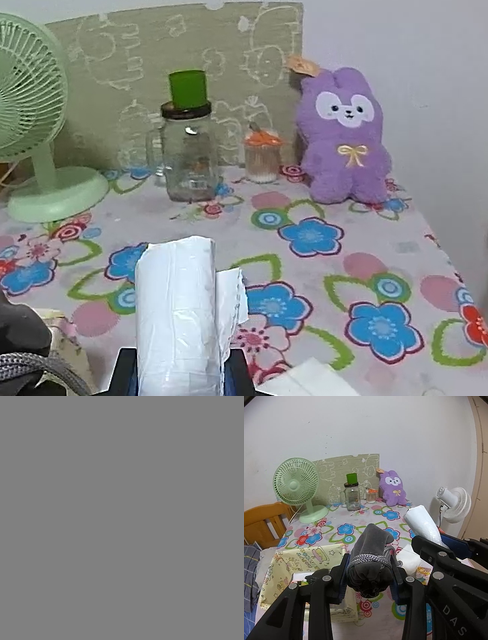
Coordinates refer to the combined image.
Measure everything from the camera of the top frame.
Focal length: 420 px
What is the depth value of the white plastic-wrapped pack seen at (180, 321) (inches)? about 4.1 in
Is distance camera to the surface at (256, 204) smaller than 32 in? yep
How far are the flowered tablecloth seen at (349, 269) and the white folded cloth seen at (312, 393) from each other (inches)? about 8.0 in
